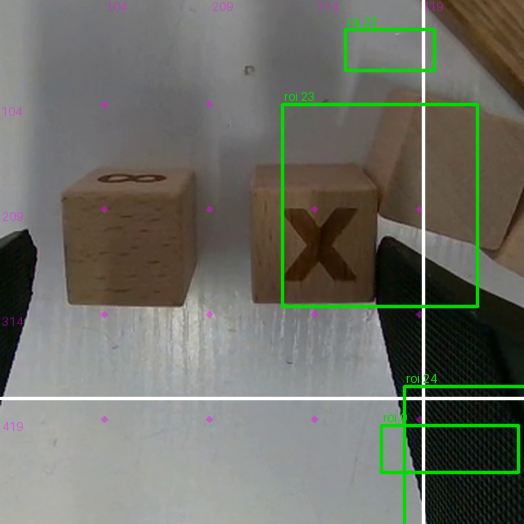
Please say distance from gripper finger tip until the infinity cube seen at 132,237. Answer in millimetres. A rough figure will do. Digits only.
18

